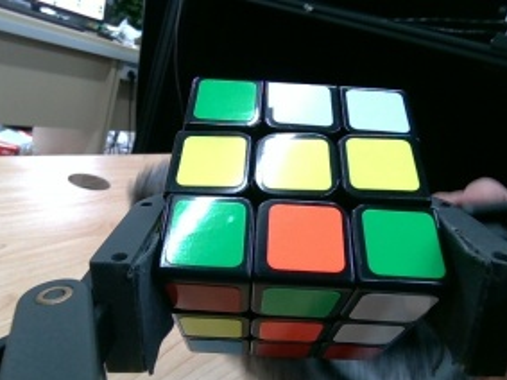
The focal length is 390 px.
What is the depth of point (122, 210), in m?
0.432
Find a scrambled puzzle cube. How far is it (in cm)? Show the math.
Position in the image: (301, 267)
Opposite edges: (166, 213), (438, 228)
Apparent span = √((438 - 166)² + (228 - 213)²) = 272 px
True span ≈ 5.8 cm
Depth = focal length · true span / apparent span = 390 · 5.8 / 272 = 8.3 cm
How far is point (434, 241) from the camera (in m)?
0.080
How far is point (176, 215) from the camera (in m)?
0.085
